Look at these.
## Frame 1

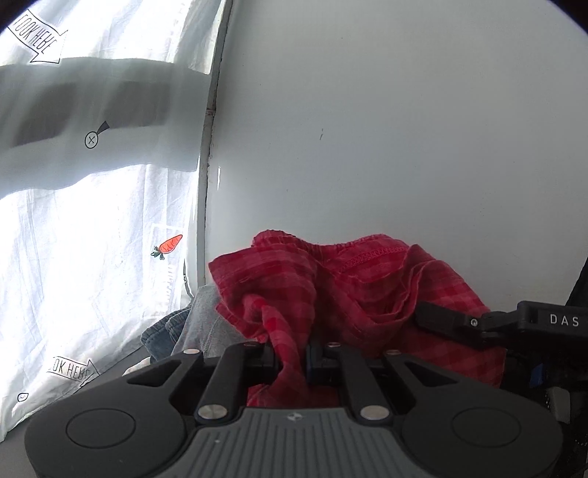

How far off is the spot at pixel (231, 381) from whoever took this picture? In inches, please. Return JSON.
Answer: {"answer_in": 3}
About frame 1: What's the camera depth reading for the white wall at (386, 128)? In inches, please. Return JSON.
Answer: {"answer_in": 12}
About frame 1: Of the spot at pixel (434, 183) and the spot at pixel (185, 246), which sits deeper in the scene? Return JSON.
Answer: {"answer": "spot at pixel (185, 246)"}
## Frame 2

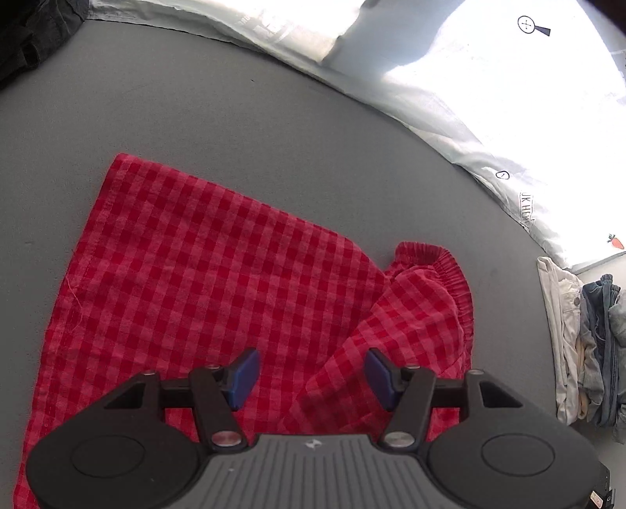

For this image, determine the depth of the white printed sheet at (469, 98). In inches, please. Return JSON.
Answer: {"answer_in": 12}
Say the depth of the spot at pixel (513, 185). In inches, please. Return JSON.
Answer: {"answer_in": 16}
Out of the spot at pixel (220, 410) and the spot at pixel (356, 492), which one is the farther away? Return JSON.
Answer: {"answer": "spot at pixel (220, 410)"}
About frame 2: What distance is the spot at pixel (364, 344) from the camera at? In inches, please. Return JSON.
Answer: {"answer_in": 6}
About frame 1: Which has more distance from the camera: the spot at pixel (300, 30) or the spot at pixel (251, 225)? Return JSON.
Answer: {"answer": "spot at pixel (251, 225)"}
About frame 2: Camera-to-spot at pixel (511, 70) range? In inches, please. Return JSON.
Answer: {"answer_in": 9}
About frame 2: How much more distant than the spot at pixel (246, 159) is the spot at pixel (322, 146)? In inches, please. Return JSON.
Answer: {"answer_in": 2}
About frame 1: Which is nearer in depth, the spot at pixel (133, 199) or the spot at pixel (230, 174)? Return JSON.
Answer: {"answer": "spot at pixel (133, 199)"}
